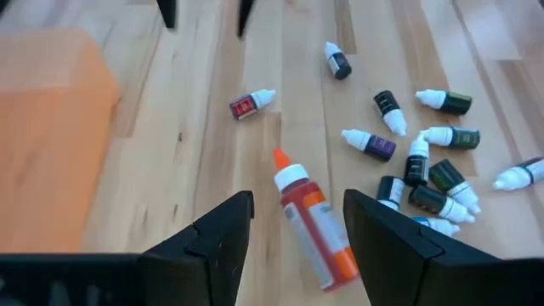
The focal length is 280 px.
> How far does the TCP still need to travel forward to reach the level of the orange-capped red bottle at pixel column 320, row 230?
Roughly 7.2 cm
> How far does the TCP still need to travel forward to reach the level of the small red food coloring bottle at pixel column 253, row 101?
Roughly 17.8 cm
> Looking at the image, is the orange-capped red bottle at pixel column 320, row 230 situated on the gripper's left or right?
Right
